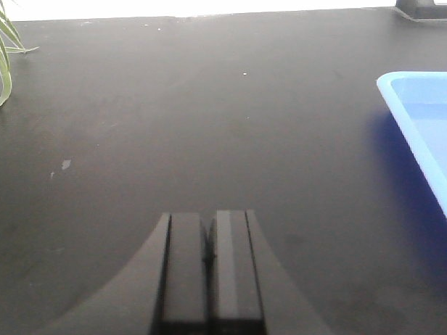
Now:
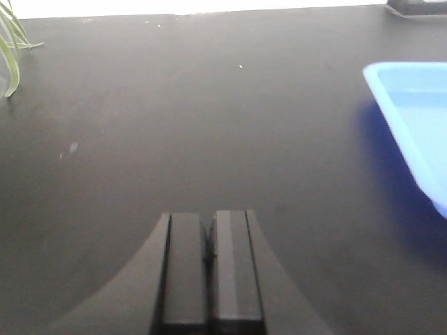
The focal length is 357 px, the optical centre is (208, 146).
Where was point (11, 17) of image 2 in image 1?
[4, 20]
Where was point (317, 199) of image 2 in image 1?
[332, 225]
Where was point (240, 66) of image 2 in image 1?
[244, 73]
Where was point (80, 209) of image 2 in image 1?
[72, 235]
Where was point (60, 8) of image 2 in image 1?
[57, 10]
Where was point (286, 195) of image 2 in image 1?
[297, 221]
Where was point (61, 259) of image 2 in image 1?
[49, 297]
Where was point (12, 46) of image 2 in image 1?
[5, 50]
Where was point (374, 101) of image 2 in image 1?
[389, 114]
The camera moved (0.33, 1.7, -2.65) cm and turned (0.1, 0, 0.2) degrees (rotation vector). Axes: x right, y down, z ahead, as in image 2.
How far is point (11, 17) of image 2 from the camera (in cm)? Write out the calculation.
In image 1: (4, 20)
Lens distortion: small
Corrected for the turn = (4, 20) rotated by (-0.1, 0, -0.2) degrees = (4, 21)
Disparity in x = 4 - 11 = -7 px, too small to triangulate
Depth by eye ≈ 60.0 cm
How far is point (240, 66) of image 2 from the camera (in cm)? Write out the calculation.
In image 1: (244, 73)
Lens distortion: small
Corrected for the turn = (244, 73) rotated by (-0.1, 0, -0.2) degrees = (244, 74)
Disparity in y = 74 - 66 = 8 px, too small to triangulate
Depth by eye ≈ 53.5 cm
